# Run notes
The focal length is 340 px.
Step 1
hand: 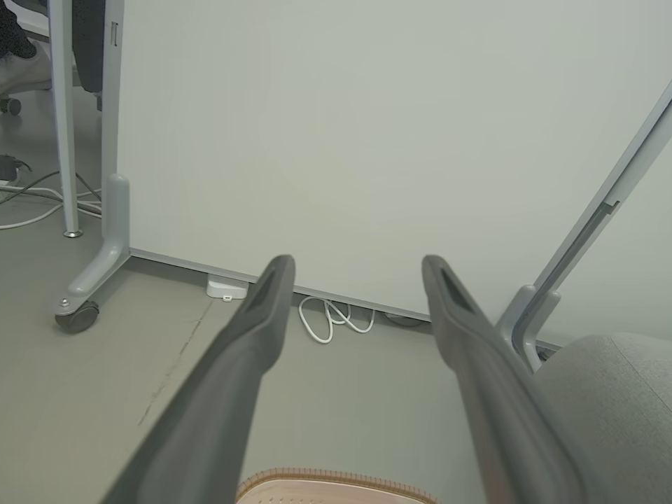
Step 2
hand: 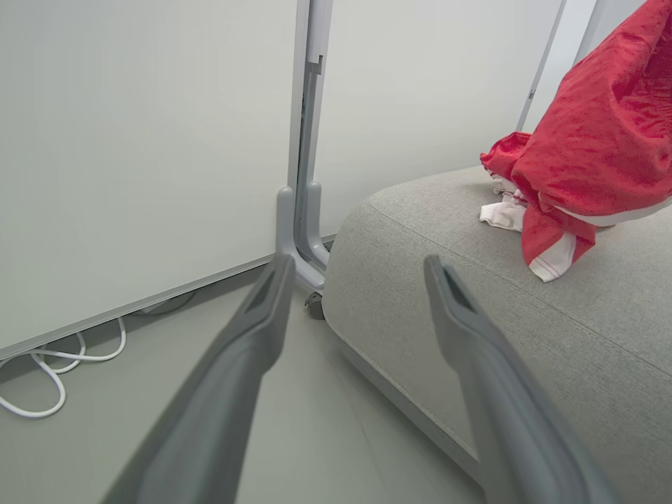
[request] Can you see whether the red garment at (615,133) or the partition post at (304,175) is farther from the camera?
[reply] The partition post.
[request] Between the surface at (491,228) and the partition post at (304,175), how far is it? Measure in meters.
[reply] Roughly 0.469 meters.
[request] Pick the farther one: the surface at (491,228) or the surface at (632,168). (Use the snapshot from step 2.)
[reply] The surface at (491,228).
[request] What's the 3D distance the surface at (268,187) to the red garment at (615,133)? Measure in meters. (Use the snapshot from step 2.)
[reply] Roughly 0.597 meters.
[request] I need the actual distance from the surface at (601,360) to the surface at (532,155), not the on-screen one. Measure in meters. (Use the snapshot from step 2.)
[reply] Roughly 0.200 meters.
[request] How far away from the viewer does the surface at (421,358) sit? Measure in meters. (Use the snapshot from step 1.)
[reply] Roughly 0.852 meters.
